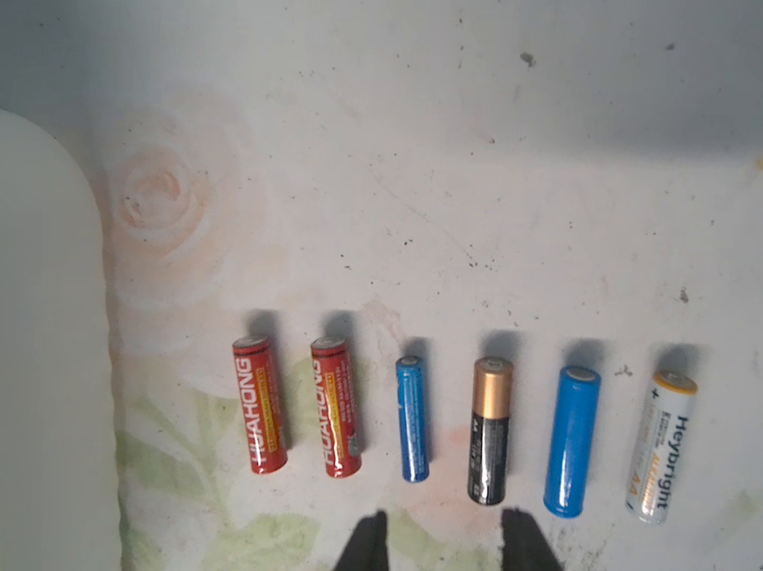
<question>What side-to-side motion aligns the claw with the copper-and-black battery at (493, 369)?</question>
<answer>Right 2.2 centimetres.</answer>
<question>Is the white battery at (673, 391) still farther away than 4 centimetres along the line the tool tip is pointing? Return a boolean.</question>
<answer>True</answer>
<question>To get my fingers lined up with the red battery at (328, 351), which way and how far do I move sideways?</question>
<answer>Left 3.6 centimetres.</answer>
<question>side-to-side offset of the white battery at (673, 391) from fingertips</question>
<answer>Right 8.0 centimetres.</answer>
<question>Estimate how far from the lens the copper-and-black battery at (493, 369) is.</question>
<answer>17.4 centimetres.</answer>
